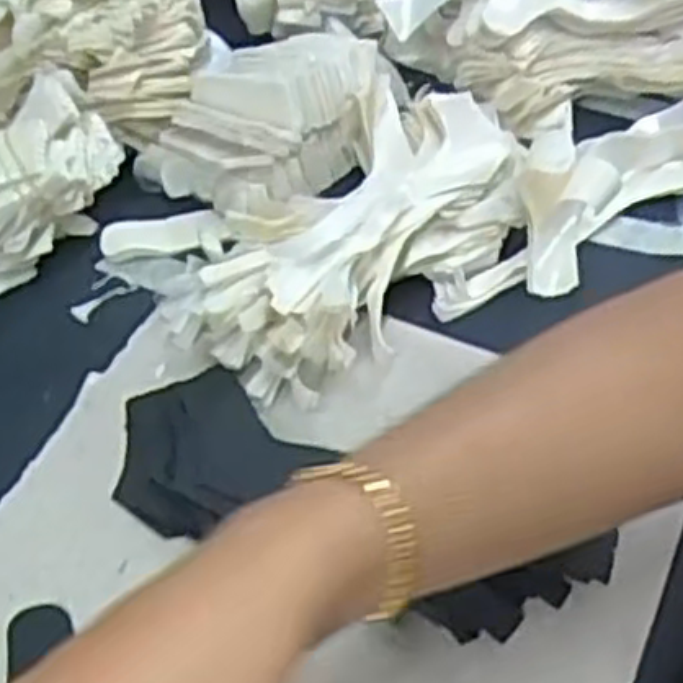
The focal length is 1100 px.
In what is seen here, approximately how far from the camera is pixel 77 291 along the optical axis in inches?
22.15

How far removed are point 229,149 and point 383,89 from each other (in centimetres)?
8.9

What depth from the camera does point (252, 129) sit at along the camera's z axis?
0.564 meters

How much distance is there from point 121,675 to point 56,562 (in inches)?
8.33

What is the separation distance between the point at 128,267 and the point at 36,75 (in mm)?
108

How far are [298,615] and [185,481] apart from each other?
0.638 ft

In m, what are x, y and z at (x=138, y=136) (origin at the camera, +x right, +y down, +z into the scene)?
(-0.112, -0.113, 0.604)

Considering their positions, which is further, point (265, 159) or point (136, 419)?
point (265, 159)

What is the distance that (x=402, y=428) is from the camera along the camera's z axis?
0.340 meters

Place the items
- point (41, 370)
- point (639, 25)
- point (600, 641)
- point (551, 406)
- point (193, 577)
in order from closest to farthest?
point (193, 577) → point (551, 406) → point (600, 641) → point (41, 370) → point (639, 25)

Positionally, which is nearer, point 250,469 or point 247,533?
point 247,533

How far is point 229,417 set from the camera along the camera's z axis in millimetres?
495

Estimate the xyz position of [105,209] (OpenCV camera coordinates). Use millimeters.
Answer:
(-126, -70, 583)

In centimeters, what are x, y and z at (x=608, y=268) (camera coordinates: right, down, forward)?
(13.6, -3.7, 56.9)

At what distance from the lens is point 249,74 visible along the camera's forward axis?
0.590 m

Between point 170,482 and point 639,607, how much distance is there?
198mm

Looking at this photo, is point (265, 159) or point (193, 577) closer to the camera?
point (193, 577)

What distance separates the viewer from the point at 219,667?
0.267m

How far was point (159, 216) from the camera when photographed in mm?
595

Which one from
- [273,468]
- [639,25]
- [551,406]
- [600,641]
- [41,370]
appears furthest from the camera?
[639,25]

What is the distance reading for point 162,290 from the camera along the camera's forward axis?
21.96 inches

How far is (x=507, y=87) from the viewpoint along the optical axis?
1.998 ft

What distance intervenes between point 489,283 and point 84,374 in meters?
0.204
